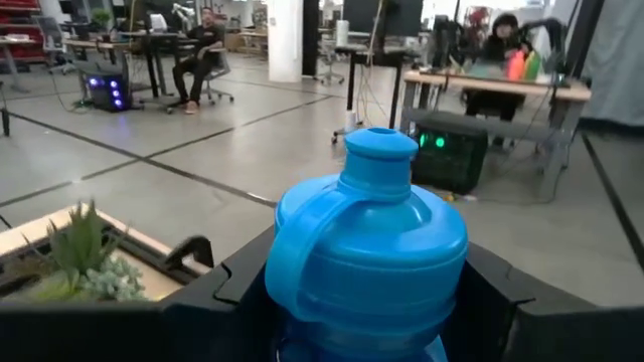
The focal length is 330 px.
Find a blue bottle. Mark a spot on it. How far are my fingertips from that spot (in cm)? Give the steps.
Where the fingertips would meet: at (353, 238), depth ≈ 10.9 cm
Blue bottle: at (365, 261), depth ≈ 6.5 cm
Forward = object depth − fingertip depth = 6.5 − 10.9 = -4.4 cm
Right of the fingertips ≈ -0.2 cm
Down from the fingertips ≈ -0.3 cm
Straight-line distance = √(forward² + right² + down²) = √((-4.4)² + (-0.2)² + (-0.3)²) = 4.4 cm
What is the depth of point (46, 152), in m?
3.00
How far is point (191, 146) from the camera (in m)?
3.27
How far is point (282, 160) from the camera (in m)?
3.02
